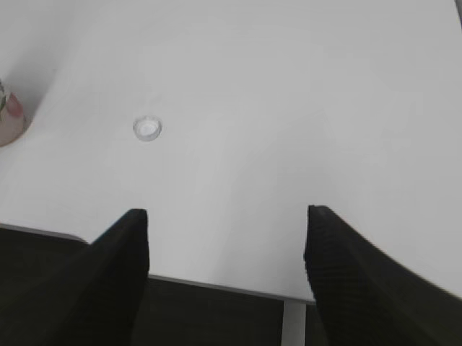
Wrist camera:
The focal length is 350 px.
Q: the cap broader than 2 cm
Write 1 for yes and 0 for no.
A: 1
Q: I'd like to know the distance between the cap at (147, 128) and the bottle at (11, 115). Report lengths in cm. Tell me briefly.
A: I get 13.5 cm.
